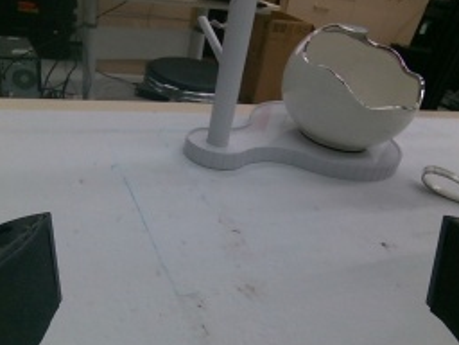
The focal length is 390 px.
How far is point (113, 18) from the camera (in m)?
1.725
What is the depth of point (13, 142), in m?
0.326
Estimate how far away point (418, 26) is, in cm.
330.9
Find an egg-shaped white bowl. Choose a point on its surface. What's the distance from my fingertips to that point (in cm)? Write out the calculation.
Where the fingertips would meet: at (237, 234), depth ≈ 11.4 cm
Egg-shaped white bowl: at (334, 88), depth ≈ 34.1 cm
Ahead = object depth - fingertip depth = 34.1 - 11.4 = 22.7 cm
Right of the fingertips ≈ 10.4 cm
Down from the fingertips ≈ -11.2 cm
Distance = sqrt(ahead^2 + right^2 + down^2) = sqrt(22.7^2 + 10.4^2 + (-11.2)^2) = 27.4 cm
